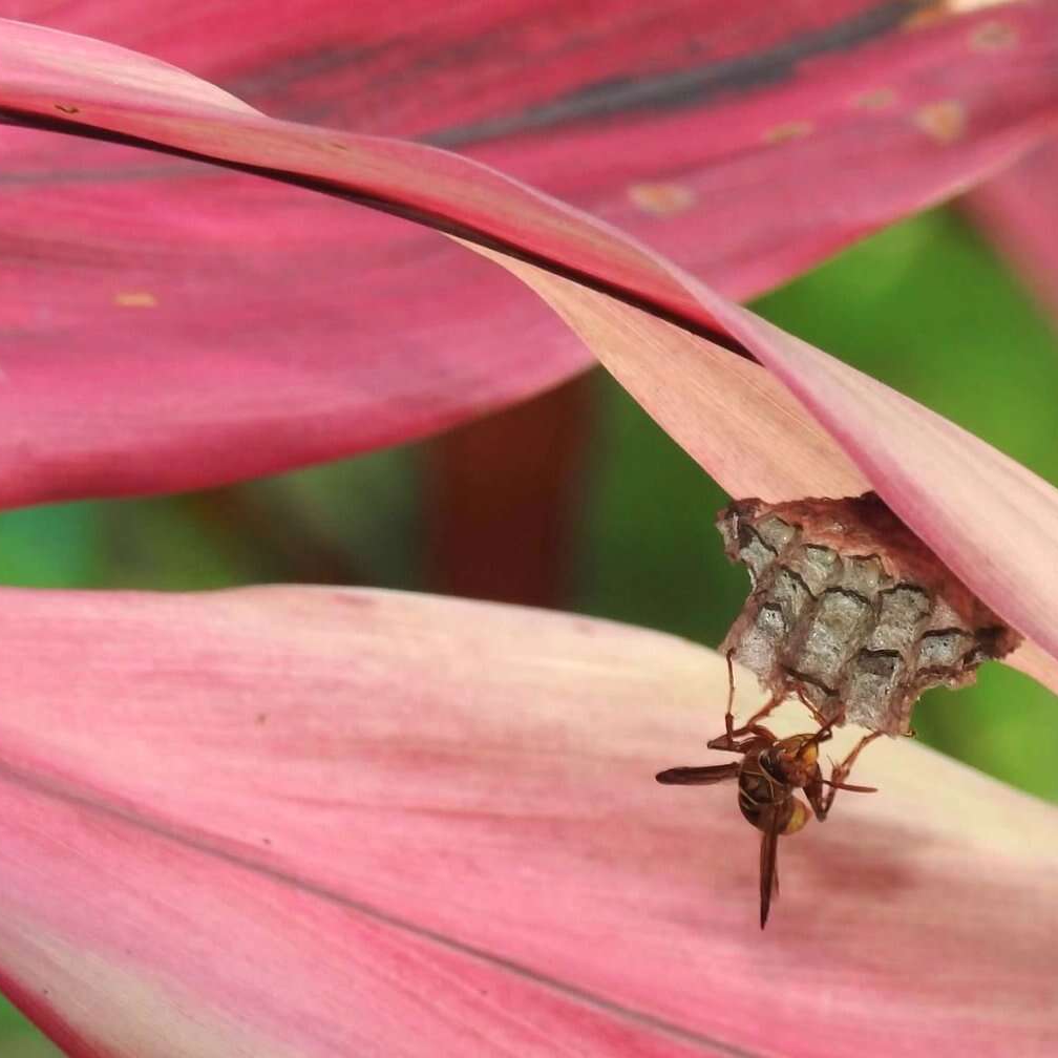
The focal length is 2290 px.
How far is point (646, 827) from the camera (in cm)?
21.4
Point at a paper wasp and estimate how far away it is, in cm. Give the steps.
Location: (774, 782)
Opposite edges: (669, 768), (874, 790)
Size in pixels = √((874 − 669)² + (790 − 768)²) = 206 px
Real size ≈ 1.9 cm
Depth = focal length × real size / size in pixels = 2290 × 1.9 / 206 = 21.1 cm
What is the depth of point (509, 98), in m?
0.246
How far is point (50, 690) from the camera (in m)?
0.222
